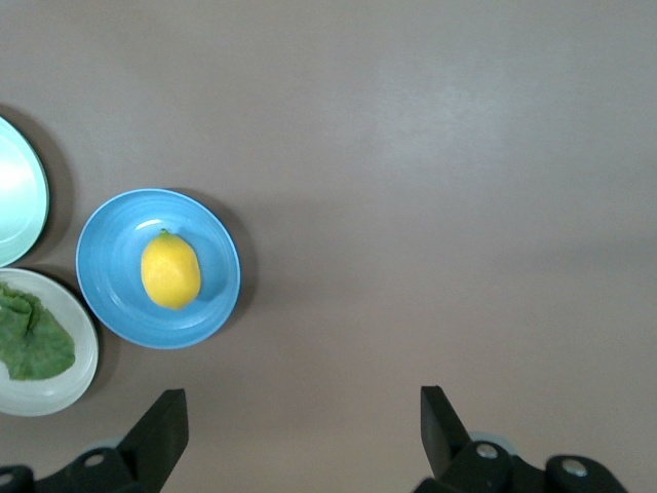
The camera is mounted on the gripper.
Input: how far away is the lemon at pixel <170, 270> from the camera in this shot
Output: Maybe 42.1 cm.
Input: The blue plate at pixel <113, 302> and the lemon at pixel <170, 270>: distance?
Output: The distance is about 11.7 cm.
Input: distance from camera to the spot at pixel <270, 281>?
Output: It's about 48.8 cm away.
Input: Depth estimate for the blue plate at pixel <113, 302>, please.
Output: Its depth is about 47.7 cm.
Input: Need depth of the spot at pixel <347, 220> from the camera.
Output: That's 46.9 cm.
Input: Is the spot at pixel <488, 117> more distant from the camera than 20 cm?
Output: Yes
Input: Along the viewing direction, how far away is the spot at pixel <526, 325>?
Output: About 49.2 cm from the camera.
